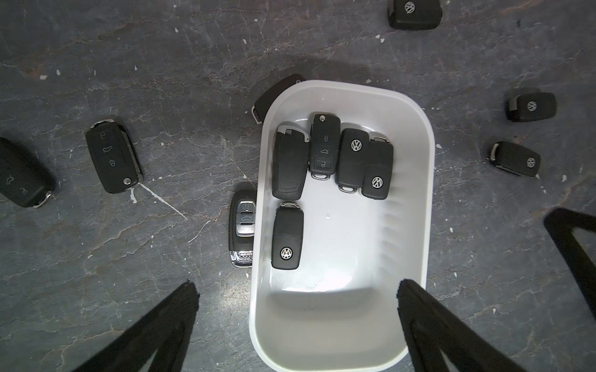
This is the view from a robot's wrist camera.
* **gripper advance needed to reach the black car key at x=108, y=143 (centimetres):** 13.5
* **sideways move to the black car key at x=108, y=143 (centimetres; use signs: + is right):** -18.6
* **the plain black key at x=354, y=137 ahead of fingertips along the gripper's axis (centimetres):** 16.7
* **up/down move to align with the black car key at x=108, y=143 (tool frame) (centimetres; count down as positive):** -2.3
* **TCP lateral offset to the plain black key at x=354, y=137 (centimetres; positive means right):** +6.5
